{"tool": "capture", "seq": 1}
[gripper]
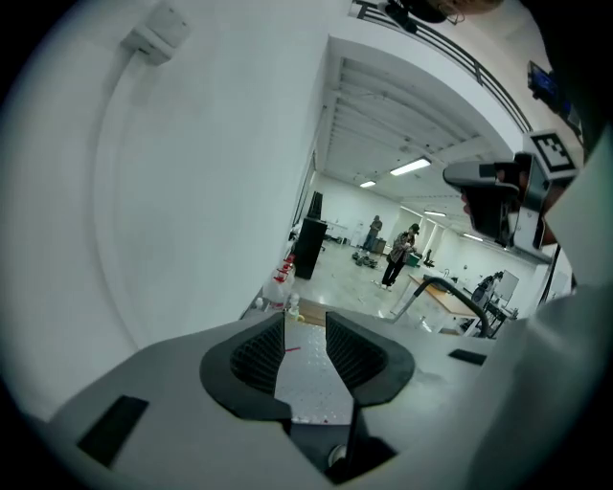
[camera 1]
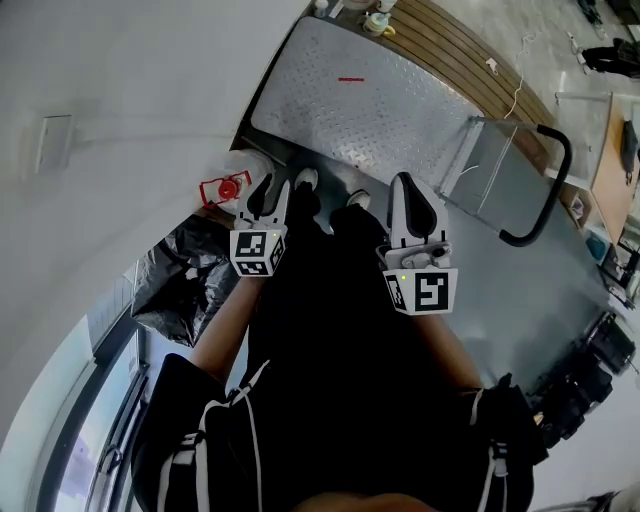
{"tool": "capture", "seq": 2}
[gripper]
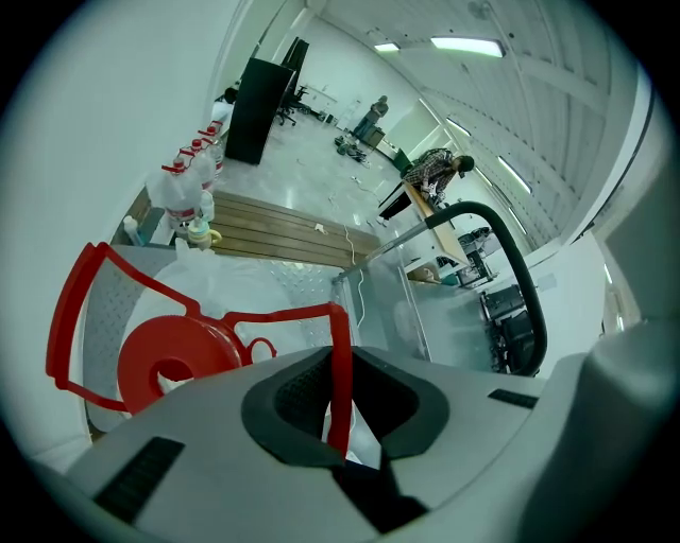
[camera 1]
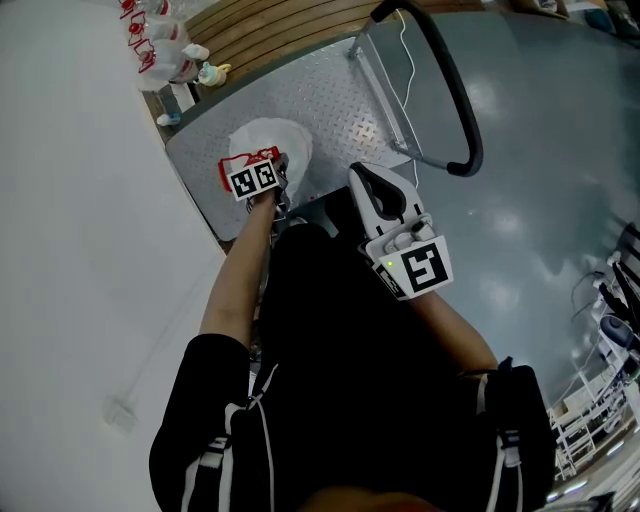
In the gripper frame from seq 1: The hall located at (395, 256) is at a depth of 9.8 feet.
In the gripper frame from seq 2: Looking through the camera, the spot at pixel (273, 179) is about 5.1 feet away.
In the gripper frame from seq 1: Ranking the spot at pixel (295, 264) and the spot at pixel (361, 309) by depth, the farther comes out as the spot at pixel (295, 264).
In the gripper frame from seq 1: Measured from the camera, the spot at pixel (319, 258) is 12.2 feet away.
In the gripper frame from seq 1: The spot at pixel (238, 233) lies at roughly 2.0 feet from the camera.
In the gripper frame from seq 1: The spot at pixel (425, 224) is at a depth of 16.1 feet.
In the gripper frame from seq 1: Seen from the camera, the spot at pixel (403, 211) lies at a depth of 16.5 feet.
